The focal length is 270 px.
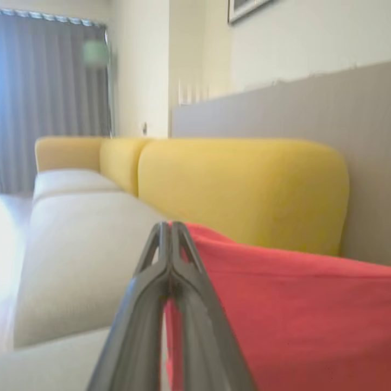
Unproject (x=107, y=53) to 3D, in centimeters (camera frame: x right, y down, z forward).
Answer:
(-103.4, -167.4, 307.8)

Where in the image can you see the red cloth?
(335, 320)

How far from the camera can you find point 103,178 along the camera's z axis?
83.92 inches

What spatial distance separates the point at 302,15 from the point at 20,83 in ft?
10.354

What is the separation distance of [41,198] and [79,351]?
1342mm

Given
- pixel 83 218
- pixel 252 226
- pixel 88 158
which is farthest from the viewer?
pixel 88 158

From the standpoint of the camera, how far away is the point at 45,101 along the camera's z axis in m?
3.170

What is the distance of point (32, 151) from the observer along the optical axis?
10.472ft

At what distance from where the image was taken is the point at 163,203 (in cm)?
129.6

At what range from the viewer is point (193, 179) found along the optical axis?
102.9cm

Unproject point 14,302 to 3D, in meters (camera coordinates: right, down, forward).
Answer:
(-0.776, 0.463, 1.035)

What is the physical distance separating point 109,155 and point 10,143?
1.736 meters

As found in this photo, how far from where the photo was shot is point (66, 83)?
3.255m

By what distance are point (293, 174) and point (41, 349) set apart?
654mm

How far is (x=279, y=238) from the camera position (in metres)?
0.720

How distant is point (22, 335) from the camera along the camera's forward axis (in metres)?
0.493

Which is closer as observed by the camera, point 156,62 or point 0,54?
point 156,62

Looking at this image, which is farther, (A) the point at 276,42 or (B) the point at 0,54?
(B) the point at 0,54
